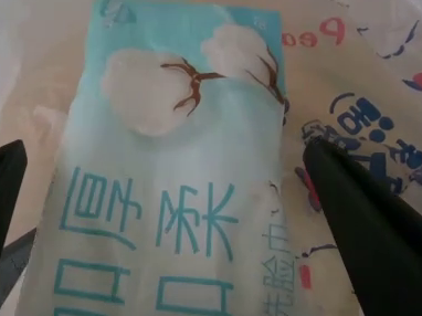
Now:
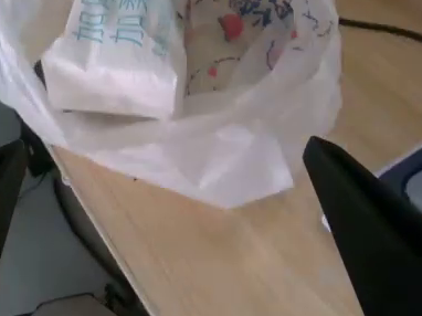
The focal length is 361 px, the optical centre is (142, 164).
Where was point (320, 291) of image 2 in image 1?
out of view
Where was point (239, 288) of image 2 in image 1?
out of view
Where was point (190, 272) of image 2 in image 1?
out of view
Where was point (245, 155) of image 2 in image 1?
out of view
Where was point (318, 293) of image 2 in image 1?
out of view
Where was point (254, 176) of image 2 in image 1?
out of view
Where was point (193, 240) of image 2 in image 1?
out of view
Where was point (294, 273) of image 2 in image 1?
out of view
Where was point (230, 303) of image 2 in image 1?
out of view
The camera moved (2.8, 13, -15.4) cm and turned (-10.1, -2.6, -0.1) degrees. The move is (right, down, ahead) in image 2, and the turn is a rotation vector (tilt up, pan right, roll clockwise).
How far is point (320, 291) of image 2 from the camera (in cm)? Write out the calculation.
Match in image 1: out of view, so can't triangulate
Estimated depth ≈ 28.0 cm
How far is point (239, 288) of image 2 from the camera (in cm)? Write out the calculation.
Match in image 1: out of view, so can't triangulate
Estimated depth ≈ 28.5 cm
